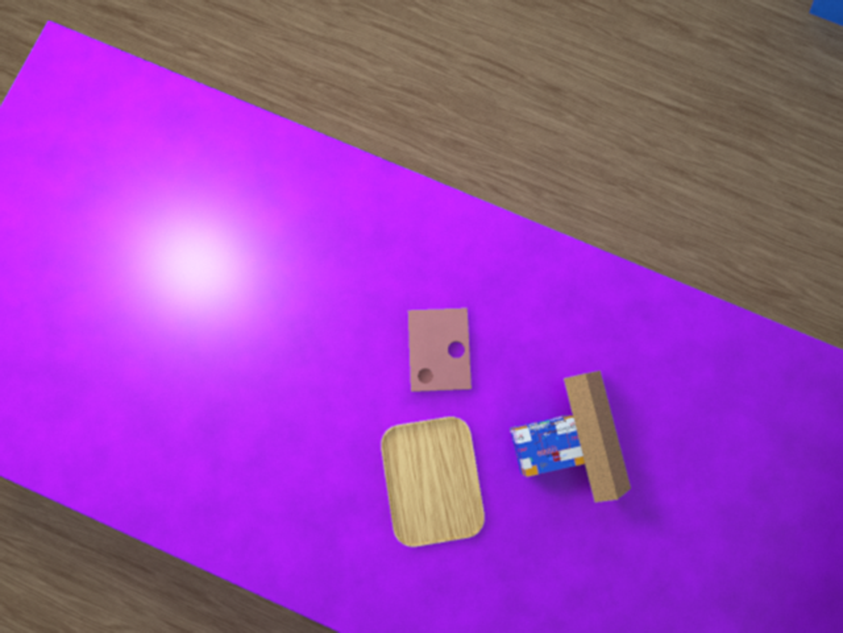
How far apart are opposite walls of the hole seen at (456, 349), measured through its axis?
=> 2.7 cm
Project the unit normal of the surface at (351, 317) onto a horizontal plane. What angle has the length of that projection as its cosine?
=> 90 deg
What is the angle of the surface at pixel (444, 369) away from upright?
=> 90 deg
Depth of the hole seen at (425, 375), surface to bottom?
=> 1.0 cm
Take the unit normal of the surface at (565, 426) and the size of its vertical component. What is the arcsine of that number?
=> 89 deg
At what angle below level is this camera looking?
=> 82 deg
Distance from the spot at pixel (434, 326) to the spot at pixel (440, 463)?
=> 20.8 cm
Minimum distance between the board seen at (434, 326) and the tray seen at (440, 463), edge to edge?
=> 4.1 cm
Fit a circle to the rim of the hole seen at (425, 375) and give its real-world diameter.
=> 2.3 cm
